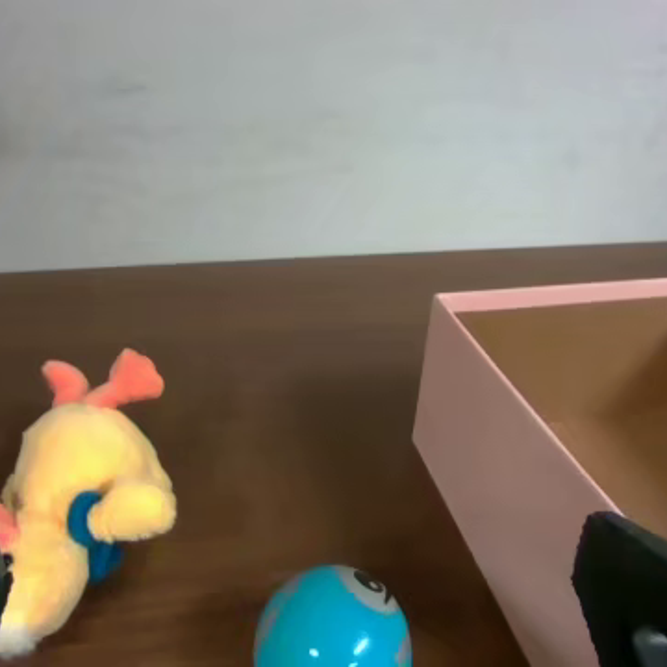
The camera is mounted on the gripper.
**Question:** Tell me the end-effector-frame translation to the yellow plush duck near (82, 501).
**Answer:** left 3.7 inches, down 4.3 inches, forward 5.3 inches

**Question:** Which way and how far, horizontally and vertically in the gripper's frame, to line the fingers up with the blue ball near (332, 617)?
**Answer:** right 0.5 inches, down 4.2 inches

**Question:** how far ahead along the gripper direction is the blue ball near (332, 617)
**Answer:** approximately 2.9 inches

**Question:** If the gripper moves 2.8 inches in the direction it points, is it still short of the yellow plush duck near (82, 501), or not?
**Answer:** yes

